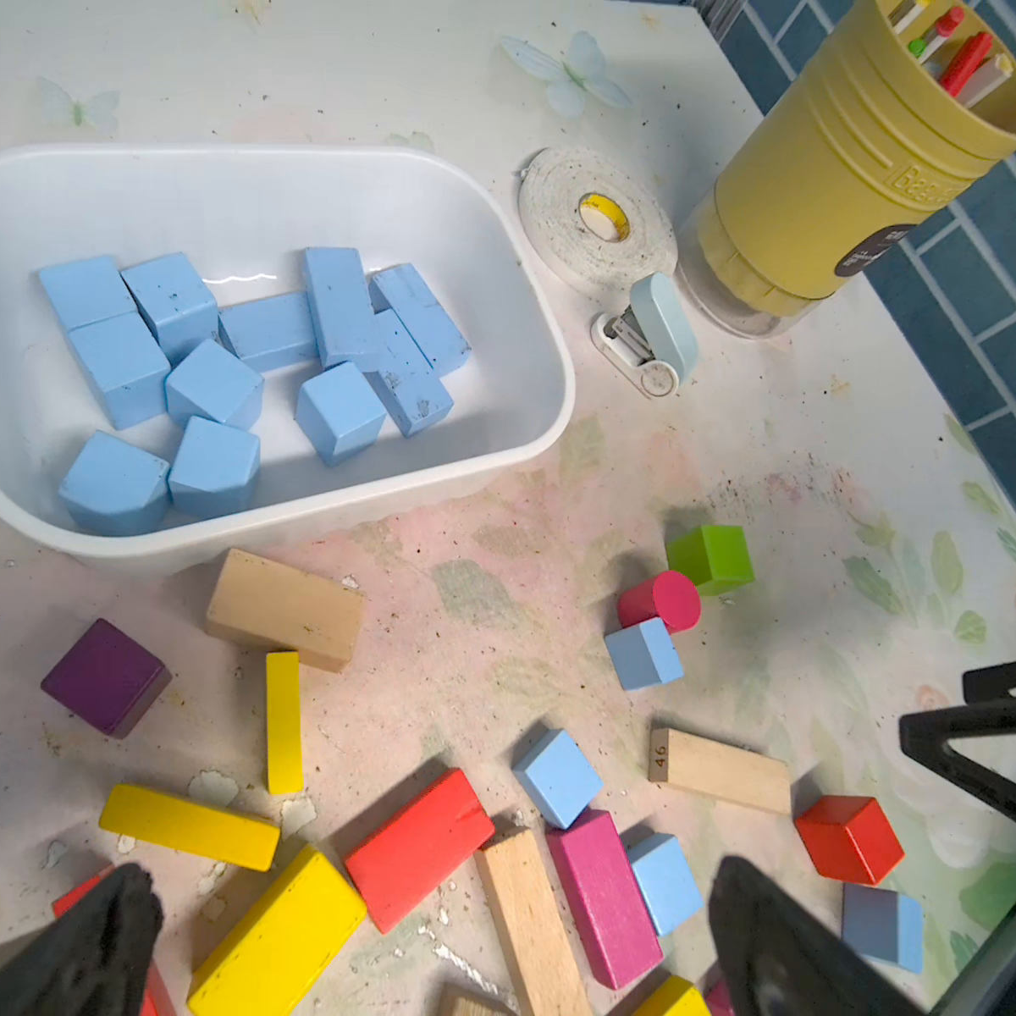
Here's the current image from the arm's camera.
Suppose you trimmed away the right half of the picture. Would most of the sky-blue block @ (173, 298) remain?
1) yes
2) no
1)
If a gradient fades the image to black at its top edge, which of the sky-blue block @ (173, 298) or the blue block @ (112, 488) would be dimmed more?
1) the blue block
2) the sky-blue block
2)
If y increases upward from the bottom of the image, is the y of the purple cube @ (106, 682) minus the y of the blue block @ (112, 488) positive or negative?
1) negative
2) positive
1)
